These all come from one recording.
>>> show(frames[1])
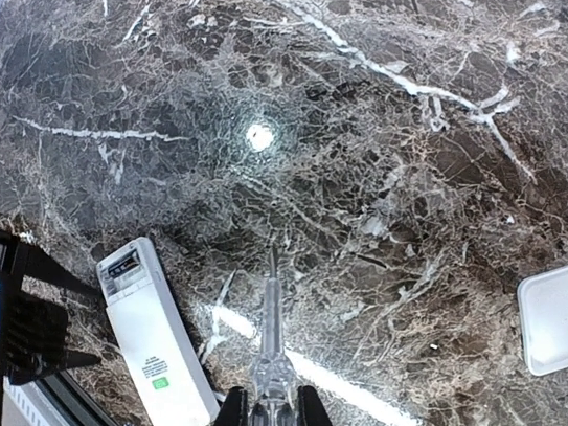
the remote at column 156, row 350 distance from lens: 218mm
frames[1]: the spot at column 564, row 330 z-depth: 149mm
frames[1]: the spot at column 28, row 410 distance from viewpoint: 291mm
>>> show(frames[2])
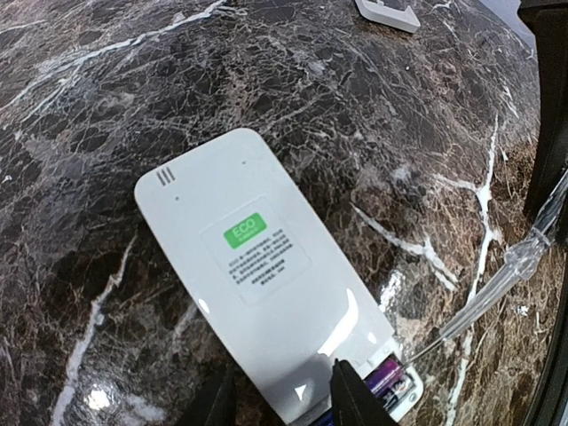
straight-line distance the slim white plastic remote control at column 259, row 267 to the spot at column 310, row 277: 18mm
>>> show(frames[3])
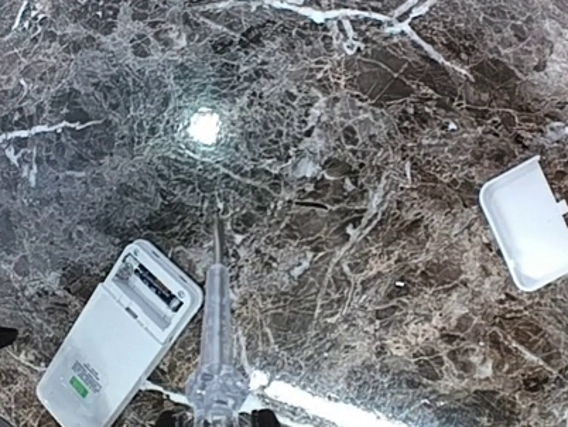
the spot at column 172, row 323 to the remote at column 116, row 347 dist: 39mm
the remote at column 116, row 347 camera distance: 261mm
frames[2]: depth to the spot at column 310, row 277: 105mm
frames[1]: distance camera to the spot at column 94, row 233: 265mm
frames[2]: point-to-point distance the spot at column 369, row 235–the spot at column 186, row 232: 81mm
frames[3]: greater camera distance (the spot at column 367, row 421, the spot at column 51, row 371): The spot at column 51, row 371
